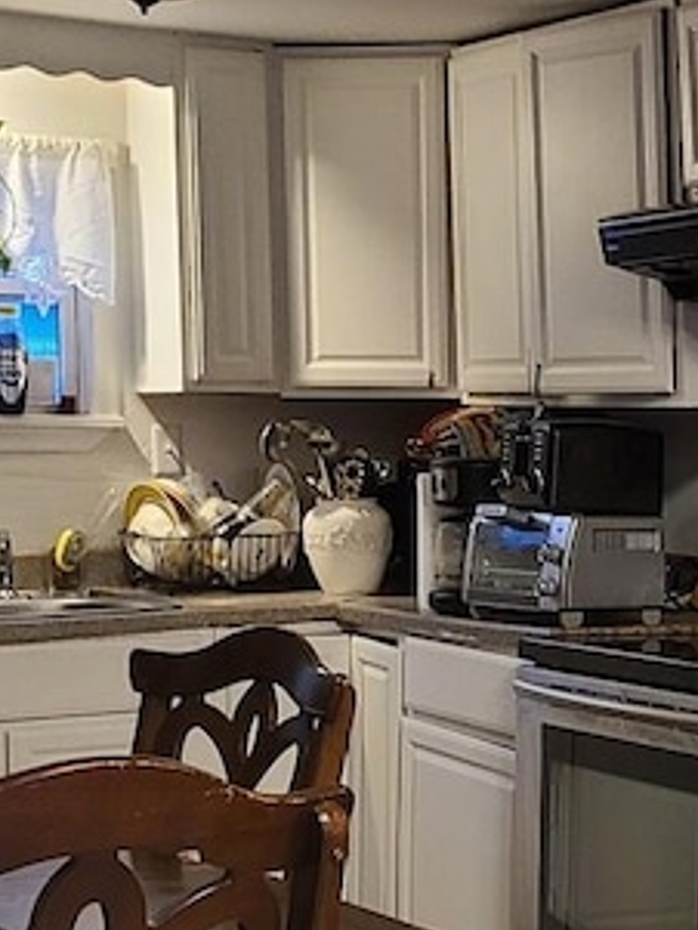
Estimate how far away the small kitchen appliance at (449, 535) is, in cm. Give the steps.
Endpoints: (454, 459), (454, 612)
True size ≈ 32.3 cm
Apparent size = 612 − 459 = 153 px
Focal length ≈ 1990 px
Depth = focal length × true size / apparent size = 1990 × 32.3 / 153 = 420.1 cm
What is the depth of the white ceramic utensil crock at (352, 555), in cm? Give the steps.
Endpoints: (346, 498), (346, 600)
True size ≈ 22.9 cm
Apparent size = 600 − 498 = 102 px
Depth = focal length × true size / apparent size = 1990 × 22.9 / 102 = 446.8 cm
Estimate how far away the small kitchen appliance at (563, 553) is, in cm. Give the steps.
Endpoints: (463, 557), (666, 567)
True size ≈ 39.4 cm
Apparent size = √((666 − 463)² + (567 − 557)²) = 203 px
Depth = focal length × true size / apparent size = 1990 × 39.4 / 203 = 386.2 cm
